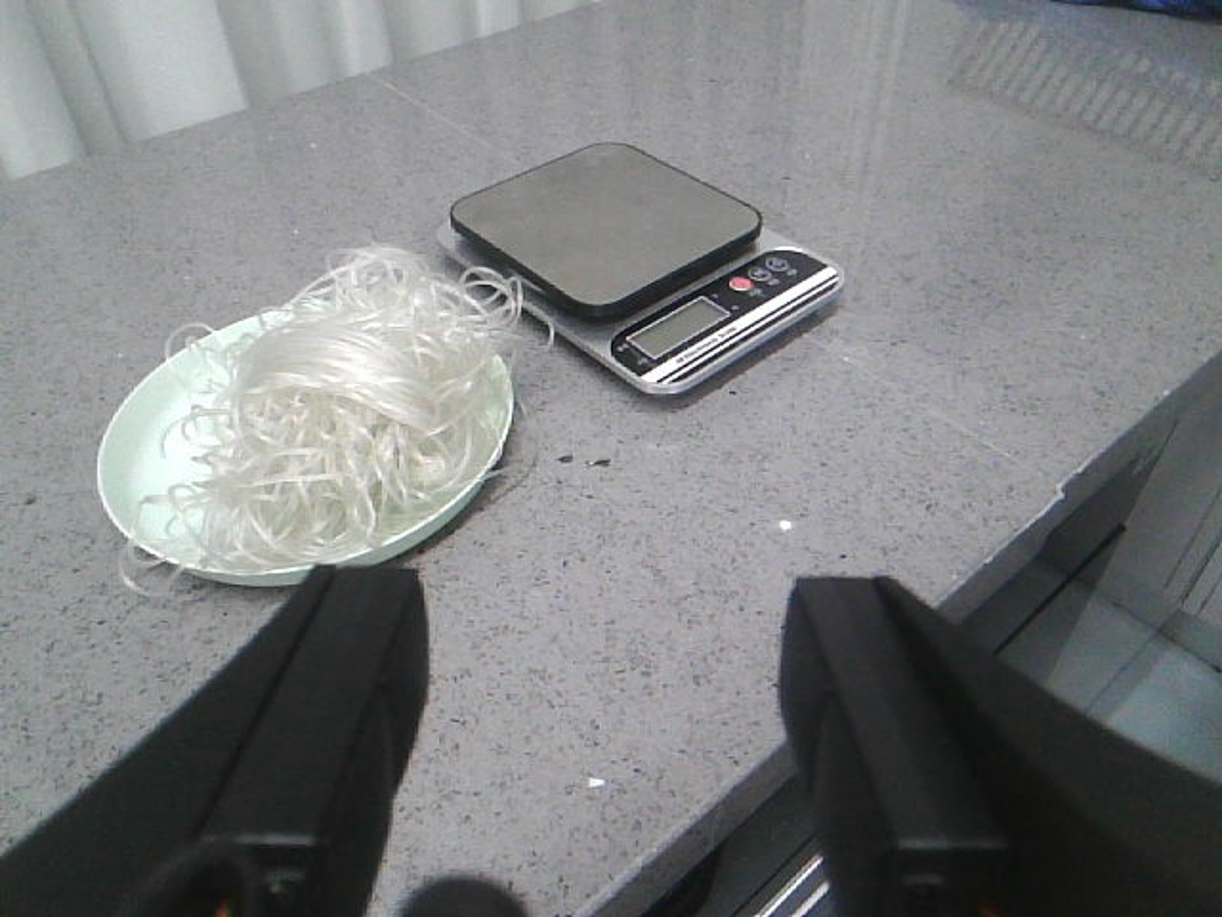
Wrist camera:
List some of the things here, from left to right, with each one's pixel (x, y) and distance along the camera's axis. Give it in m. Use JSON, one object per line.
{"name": "pale green plate", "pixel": [142, 453], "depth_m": 0.429}
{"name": "white rice noodle bundle", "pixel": [359, 402], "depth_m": 0.372}
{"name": "silver digital kitchen scale", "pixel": [653, 272], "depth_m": 0.486}

